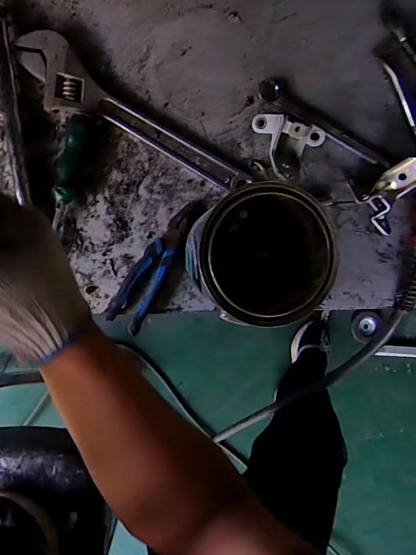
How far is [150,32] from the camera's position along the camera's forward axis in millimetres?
559

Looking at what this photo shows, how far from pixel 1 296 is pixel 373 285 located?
0.541m

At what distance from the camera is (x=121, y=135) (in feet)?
1.823

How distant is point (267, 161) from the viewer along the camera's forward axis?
588mm

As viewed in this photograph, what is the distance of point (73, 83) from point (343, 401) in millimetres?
1152

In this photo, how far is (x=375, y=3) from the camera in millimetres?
612

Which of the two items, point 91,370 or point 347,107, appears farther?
point 347,107

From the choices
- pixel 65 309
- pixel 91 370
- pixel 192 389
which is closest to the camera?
pixel 65 309

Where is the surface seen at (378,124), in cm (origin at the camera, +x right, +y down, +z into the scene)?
(26.2, -23.5, 61.6)

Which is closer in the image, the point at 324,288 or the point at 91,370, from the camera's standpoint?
the point at 91,370

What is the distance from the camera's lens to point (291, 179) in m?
0.555

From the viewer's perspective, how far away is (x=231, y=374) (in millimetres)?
1106

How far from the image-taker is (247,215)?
563 millimetres

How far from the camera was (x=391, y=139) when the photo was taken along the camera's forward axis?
61.0cm

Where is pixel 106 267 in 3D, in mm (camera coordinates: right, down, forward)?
(-142, -14, 560)

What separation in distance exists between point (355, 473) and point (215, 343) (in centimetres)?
68.0

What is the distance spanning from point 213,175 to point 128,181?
0.121m

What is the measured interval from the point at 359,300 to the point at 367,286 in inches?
1.02

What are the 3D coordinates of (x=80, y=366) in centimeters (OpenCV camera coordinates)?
(-9.6, 6.7, 30.1)

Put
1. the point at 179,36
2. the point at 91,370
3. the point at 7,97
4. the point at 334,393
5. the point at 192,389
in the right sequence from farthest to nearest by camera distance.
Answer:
the point at 334,393, the point at 192,389, the point at 179,36, the point at 7,97, the point at 91,370

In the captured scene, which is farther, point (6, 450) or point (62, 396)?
point (6, 450)

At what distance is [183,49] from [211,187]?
19.7 cm

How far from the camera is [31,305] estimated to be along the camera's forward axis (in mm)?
253
